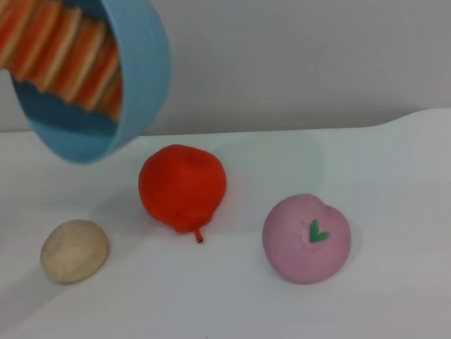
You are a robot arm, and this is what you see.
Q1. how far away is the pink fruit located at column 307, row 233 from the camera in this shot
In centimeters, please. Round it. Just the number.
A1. 38

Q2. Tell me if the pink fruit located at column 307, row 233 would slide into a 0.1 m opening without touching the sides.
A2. Yes.

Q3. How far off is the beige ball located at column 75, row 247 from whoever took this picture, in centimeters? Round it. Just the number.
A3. 46

